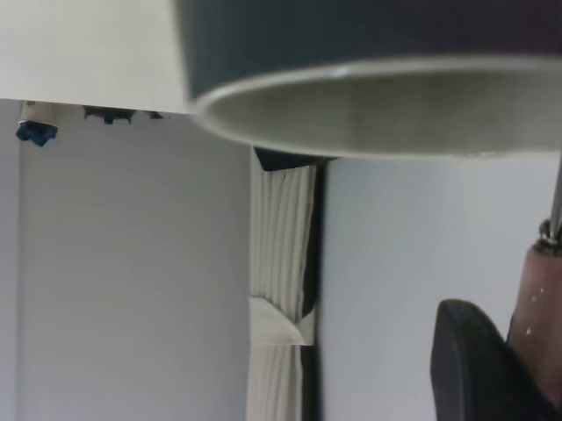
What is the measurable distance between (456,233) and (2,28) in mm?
516

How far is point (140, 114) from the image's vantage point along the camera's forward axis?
1.332 metres

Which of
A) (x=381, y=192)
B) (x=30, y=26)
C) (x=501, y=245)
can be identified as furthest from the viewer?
(x=381, y=192)

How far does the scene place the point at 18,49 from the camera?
396 millimetres

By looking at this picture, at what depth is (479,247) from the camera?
60.9 cm

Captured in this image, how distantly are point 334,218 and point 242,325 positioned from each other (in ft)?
1.451

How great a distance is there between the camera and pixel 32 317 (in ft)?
4.190

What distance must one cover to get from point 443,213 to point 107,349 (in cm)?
94.0

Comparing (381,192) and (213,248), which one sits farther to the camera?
(213,248)

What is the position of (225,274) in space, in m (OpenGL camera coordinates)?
(-0.158, -0.149, -1.372)

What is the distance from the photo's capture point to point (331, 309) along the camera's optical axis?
3.581 ft

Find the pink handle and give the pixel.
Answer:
(537, 306)

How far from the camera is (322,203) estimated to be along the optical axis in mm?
1174

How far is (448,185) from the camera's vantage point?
68.1 cm

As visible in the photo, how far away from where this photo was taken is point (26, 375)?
1263mm

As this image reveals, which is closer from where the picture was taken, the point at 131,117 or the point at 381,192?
the point at 381,192

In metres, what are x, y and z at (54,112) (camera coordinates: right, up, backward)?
(-0.552, 0.248, -1.287)

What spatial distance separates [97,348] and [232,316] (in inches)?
12.99
